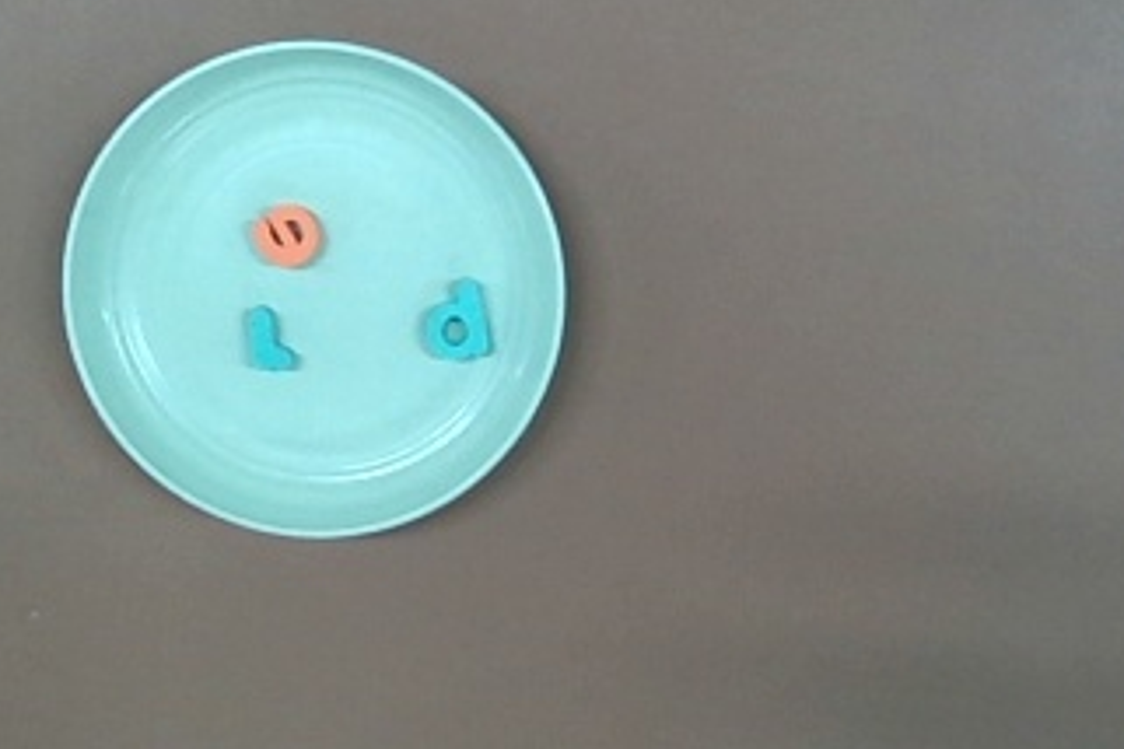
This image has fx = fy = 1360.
Prompt: The blue plate located at (337, 393) — how wide is it in reality?
Response: ~19.9 centimeters

